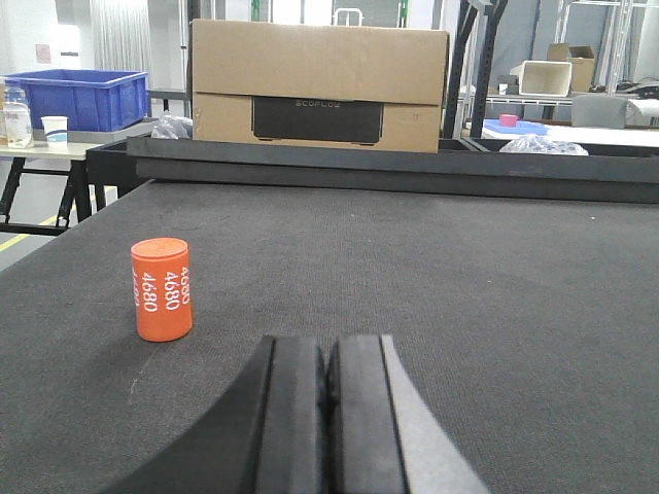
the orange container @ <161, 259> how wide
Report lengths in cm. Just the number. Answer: 4.2
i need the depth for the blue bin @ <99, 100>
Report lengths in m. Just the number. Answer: 1.404
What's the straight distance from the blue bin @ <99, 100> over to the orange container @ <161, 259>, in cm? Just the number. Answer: 117.3
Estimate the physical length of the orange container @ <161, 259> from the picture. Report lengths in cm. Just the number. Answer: 8.4
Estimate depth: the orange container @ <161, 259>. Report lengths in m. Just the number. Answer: 0.397
